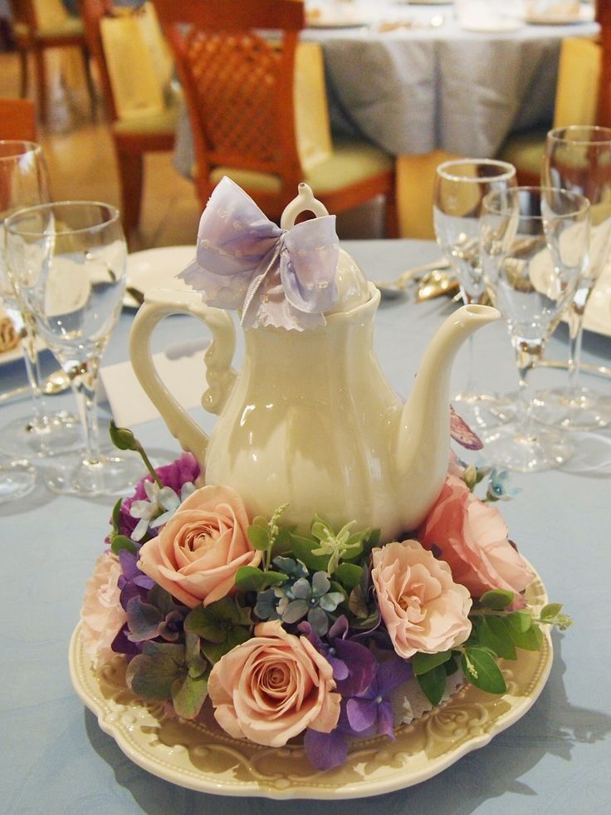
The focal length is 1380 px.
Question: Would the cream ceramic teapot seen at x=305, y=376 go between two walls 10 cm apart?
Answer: no

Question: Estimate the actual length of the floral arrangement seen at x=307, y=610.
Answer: 27.5 cm

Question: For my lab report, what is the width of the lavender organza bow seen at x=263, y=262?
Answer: 8.5 cm

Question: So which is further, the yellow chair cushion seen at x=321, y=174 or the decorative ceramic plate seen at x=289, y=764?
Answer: the yellow chair cushion

